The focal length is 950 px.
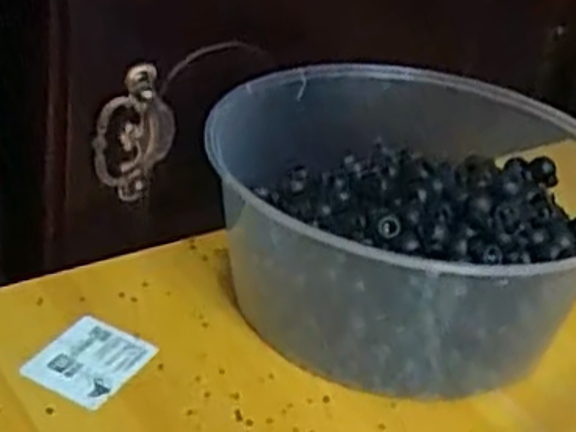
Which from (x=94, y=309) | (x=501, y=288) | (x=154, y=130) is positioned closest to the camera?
(x=501, y=288)

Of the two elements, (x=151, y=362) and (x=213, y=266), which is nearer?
(x=151, y=362)

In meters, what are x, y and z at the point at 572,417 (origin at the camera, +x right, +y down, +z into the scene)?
(0.145, 0.103, 0.510)

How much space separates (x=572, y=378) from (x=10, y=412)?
11.85 inches

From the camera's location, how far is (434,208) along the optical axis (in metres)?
0.524

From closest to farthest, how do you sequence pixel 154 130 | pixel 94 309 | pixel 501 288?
pixel 501 288
pixel 94 309
pixel 154 130

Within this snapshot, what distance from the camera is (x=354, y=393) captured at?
0.498m

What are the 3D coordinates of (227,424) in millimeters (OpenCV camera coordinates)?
(-30, 103, 468)

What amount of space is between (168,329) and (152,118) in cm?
13.6

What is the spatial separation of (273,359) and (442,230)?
0.111 meters

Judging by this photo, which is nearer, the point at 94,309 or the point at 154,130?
the point at 94,309

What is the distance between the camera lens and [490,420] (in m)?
0.496

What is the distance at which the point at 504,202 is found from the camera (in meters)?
0.515

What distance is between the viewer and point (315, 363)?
19.77 inches

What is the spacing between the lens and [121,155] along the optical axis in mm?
590

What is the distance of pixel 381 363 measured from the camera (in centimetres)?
49.2

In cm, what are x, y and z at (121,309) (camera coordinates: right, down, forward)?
(-9.6, 5.4, 53.9)

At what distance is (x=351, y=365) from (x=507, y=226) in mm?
110

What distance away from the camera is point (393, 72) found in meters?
0.594

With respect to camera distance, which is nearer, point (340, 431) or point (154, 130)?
point (340, 431)

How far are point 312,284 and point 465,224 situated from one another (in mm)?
85

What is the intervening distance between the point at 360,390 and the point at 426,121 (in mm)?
223

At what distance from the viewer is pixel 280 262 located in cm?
51.9
